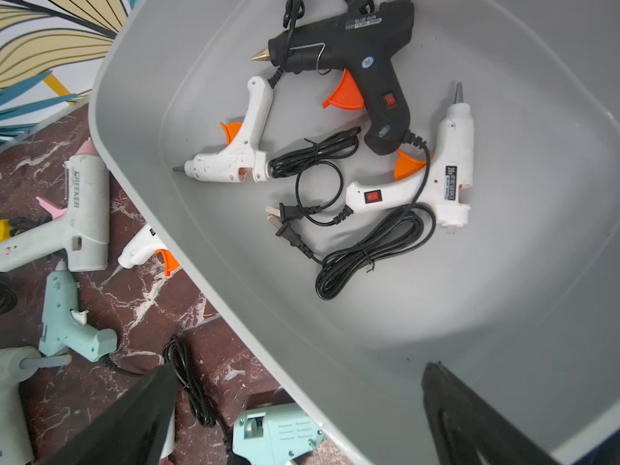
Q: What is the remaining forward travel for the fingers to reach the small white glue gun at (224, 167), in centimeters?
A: about 22.4 cm
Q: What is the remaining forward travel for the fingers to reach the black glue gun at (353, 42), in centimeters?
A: about 24.0 cm
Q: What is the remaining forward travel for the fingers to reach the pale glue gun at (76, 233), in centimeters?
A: about 21.7 cm
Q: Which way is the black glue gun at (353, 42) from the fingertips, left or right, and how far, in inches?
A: right 2.1 in
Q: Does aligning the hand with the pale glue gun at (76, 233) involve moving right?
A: no
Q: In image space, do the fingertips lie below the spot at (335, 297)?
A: yes
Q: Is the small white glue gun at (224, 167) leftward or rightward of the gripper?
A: left
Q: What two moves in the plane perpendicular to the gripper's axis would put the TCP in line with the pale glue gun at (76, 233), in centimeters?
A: left 27.0 cm, down 5.9 cm
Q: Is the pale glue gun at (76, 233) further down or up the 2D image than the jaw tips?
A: up
